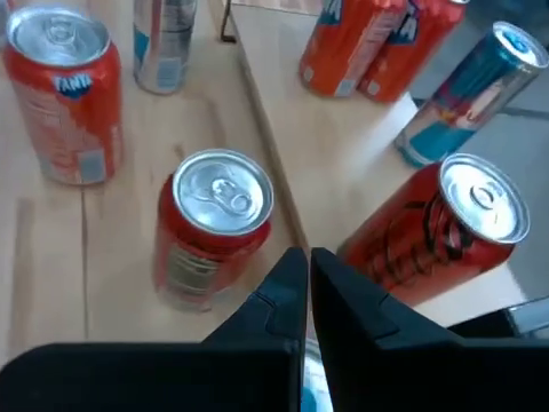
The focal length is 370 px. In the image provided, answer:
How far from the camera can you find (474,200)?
183 millimetres

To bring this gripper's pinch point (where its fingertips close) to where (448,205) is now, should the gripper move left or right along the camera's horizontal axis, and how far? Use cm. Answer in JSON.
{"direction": "right", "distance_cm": 7.2}

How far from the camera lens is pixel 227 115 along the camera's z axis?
0.39 m

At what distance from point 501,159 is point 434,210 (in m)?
2.18

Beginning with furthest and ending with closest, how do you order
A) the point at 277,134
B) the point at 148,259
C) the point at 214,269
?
the point at 277,134
the point at 148,259
the point at 214,269

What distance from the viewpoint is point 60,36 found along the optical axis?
220mm

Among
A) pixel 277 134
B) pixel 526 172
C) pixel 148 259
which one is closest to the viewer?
pixel 148 259

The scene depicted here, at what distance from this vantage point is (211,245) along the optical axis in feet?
0.62

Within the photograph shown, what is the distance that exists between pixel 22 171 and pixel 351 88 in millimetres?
307

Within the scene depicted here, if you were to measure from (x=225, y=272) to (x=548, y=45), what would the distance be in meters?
3.80

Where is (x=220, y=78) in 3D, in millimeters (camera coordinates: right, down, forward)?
(-62, -145, 421)

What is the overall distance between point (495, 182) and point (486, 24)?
337.3 cm

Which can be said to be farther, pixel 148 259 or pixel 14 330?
pixel 148 259

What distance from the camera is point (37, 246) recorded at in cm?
27.1

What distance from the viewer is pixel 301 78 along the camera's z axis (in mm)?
385

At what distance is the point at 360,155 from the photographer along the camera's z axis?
358 millimetres

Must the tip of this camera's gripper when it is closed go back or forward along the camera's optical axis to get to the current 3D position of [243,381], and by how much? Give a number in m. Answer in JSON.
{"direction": "back", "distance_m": 0.073}

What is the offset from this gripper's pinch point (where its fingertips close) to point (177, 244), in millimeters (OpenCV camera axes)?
(-62, 2, 84)

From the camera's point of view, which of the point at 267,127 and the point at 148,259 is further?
the point at 267,127

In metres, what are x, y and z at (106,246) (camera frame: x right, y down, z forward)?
(-0.128, 0.031, 0.286)

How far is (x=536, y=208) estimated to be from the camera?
186.4 cm

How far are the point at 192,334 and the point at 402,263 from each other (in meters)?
0.16

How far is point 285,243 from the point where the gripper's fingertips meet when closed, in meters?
0.22

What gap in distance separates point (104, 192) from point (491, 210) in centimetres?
27.8

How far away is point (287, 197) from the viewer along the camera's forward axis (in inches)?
12.42

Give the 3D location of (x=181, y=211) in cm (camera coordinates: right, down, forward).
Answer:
(-4.6, 0.2, 18.4)

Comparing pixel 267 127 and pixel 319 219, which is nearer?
pixel 319 219
